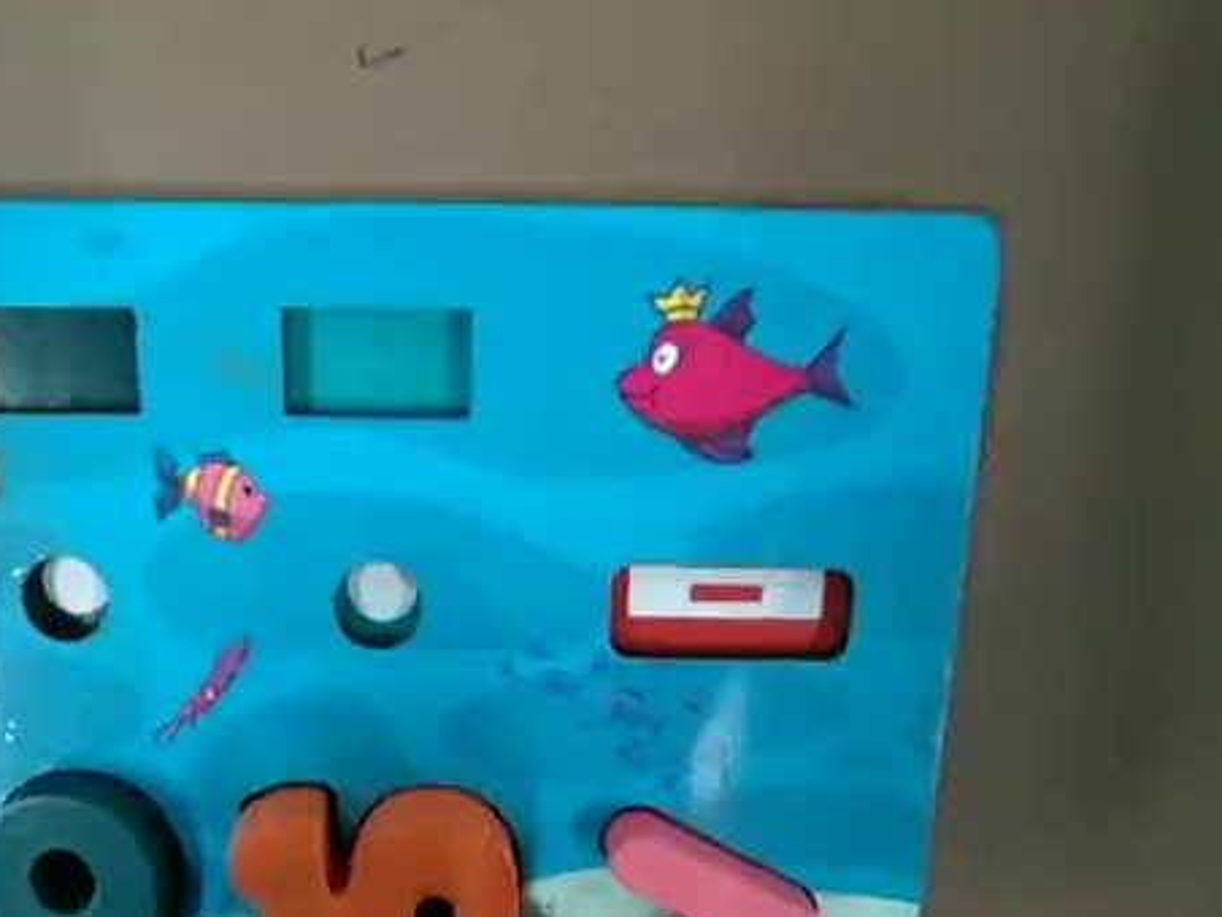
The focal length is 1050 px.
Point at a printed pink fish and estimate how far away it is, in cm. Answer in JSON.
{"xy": [217, 485], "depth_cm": 14.4}
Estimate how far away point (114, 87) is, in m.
0.136
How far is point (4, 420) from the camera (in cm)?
14.3
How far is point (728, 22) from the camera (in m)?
0.132
